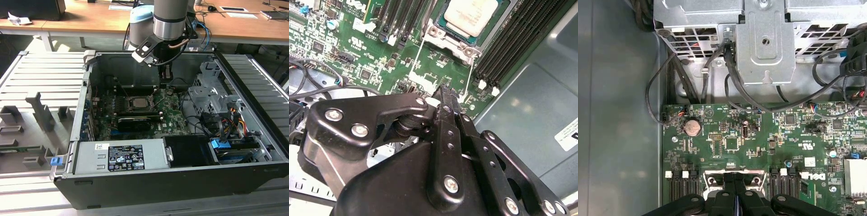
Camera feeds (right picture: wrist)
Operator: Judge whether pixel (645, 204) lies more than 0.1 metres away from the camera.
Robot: yes
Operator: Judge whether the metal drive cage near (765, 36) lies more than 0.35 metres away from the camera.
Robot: no
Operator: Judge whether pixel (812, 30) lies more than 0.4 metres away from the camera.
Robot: no
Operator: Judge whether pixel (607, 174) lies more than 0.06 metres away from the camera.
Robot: yes
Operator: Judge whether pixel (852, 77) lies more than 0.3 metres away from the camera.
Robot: no
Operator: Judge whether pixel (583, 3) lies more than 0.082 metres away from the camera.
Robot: yes
